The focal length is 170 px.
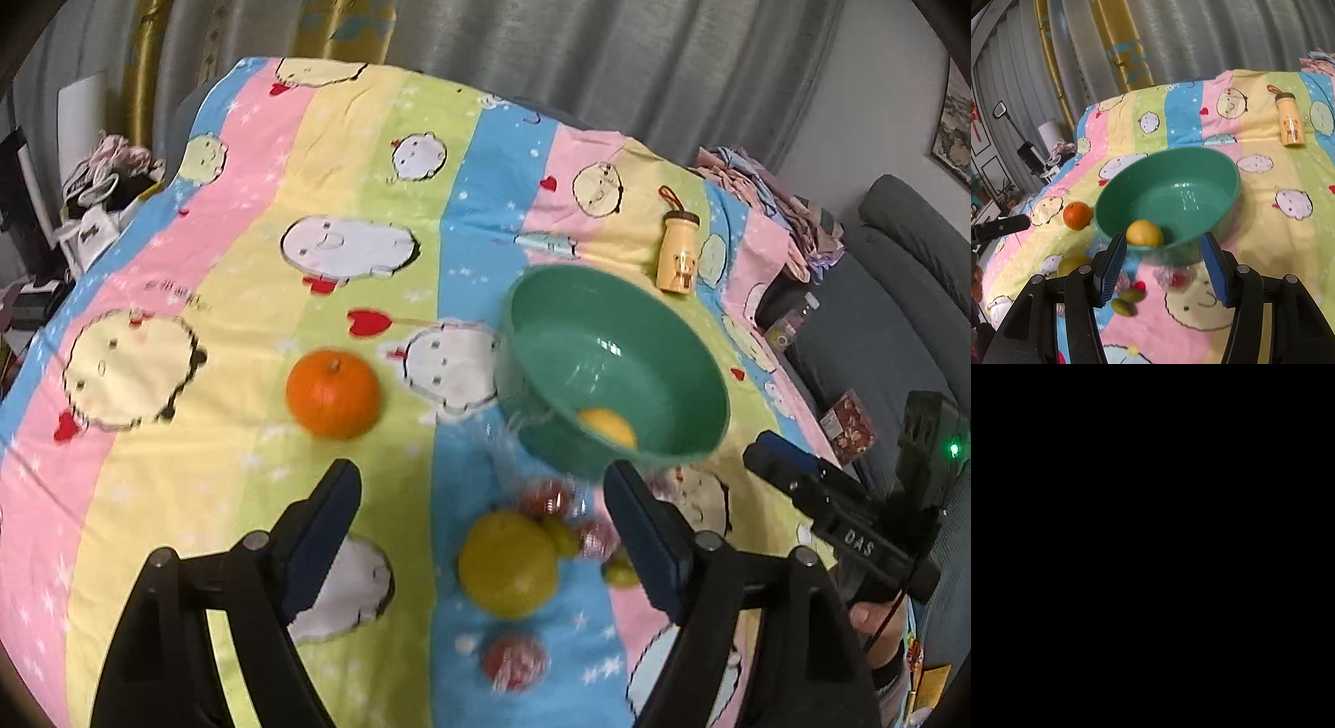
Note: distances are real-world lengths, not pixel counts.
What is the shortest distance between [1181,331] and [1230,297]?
0.122 m

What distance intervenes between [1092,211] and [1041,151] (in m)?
1.460

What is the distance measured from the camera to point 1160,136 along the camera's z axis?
568 mm

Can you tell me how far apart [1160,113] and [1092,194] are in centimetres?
32.9

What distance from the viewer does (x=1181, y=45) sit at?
706 millimetres

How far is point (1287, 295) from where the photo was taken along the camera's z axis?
45mm

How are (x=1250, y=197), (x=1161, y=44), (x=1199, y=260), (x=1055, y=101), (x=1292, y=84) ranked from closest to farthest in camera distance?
(x=1199, y=260)
(x=1250, y=197)
(x=1292, y=84)
(x=1161, y=44)
(x=1055, y=101)

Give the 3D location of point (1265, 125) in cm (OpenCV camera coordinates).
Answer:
(31.5, -16.7, 39.4)

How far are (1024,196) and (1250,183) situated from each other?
2554 mm

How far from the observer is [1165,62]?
0.764 metres

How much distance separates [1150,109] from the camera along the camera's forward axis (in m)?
0.550

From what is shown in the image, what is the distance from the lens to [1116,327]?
5.75 inches

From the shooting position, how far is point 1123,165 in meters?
0.528

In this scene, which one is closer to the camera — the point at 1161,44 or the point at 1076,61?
the point at 1161,44

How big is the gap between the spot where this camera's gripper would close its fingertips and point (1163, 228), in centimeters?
14.2

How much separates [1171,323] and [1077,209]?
0.896ft

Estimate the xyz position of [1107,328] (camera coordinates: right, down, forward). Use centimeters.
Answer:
(-6.0, 17.3, 14.7)

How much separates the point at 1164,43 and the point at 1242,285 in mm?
1018

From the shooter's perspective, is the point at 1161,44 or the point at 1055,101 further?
the point at 1055,101

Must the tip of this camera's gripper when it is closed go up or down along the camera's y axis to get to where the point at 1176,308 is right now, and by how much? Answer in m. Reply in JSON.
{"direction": "down", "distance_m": 0.095}

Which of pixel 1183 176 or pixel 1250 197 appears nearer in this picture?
pixel 1250 197

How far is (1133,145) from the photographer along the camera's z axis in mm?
620

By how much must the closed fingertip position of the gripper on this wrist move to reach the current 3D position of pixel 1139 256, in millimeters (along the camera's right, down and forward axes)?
(-26, 39, 53)

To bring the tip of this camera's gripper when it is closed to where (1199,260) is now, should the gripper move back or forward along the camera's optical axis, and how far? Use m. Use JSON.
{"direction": "forward", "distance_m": 0.067}

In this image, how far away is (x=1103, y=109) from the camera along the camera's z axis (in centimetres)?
66.7

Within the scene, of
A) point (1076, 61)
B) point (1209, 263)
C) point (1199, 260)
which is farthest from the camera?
point (1076, 61)

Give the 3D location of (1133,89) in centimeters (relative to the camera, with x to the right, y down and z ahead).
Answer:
(-12.2, -55.2, 91.9)
